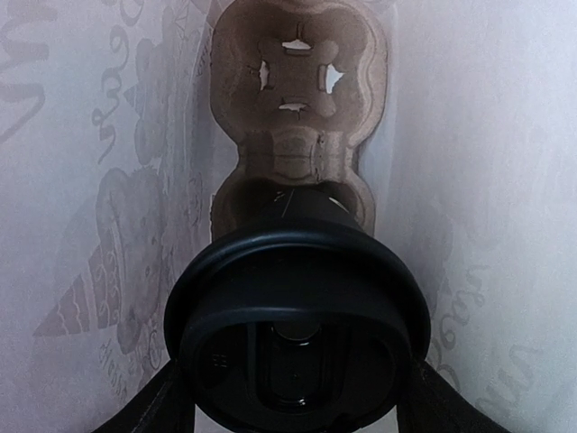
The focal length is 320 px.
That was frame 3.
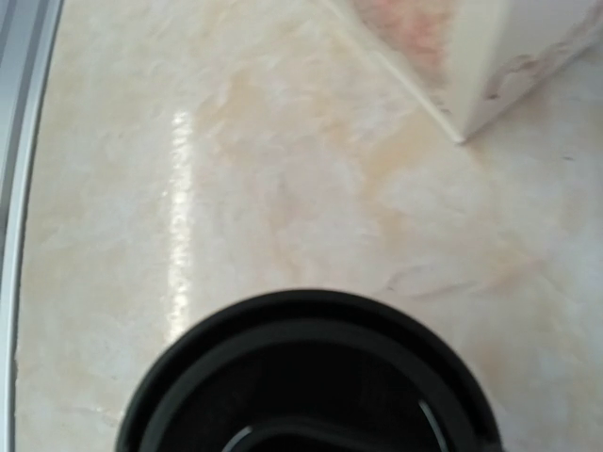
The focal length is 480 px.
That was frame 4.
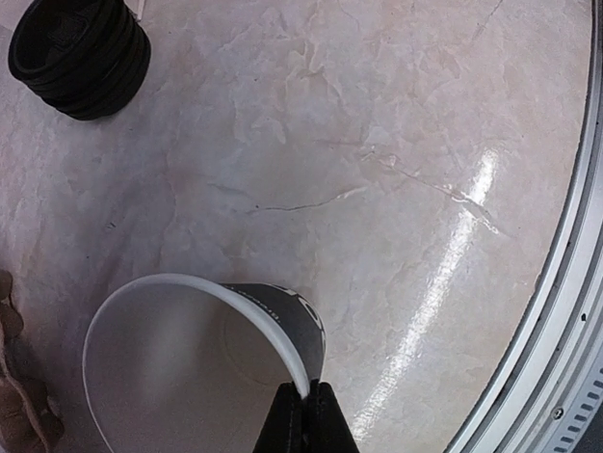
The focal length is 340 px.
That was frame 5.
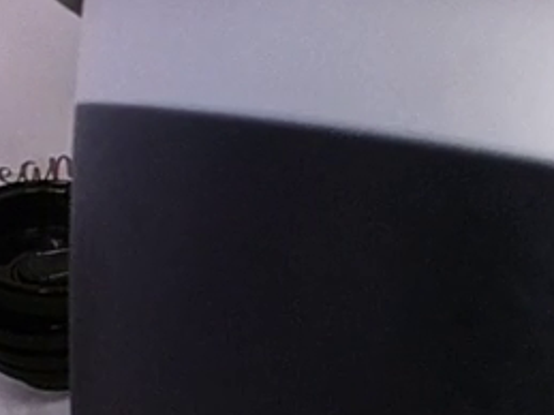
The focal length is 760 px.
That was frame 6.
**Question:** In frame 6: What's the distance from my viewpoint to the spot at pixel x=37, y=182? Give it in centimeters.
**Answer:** 33.4

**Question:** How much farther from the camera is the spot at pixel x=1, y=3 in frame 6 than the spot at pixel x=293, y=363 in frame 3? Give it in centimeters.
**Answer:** 21.3

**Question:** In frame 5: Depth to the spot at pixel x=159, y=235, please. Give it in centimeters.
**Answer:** 22.6

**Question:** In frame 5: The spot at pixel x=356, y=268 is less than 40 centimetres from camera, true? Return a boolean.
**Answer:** True

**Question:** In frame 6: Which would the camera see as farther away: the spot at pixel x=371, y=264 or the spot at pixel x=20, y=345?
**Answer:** spot at pixel x=20, y=345

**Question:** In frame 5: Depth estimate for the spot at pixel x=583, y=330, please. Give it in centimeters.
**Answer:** 19.1

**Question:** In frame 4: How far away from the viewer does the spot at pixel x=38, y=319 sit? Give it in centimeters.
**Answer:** 23.9

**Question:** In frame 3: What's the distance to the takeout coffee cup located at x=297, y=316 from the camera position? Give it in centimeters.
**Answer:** 6.6

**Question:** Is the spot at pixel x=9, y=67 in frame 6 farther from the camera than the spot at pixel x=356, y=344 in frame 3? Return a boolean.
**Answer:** True

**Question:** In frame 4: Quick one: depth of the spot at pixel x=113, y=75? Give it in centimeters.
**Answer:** 27.5

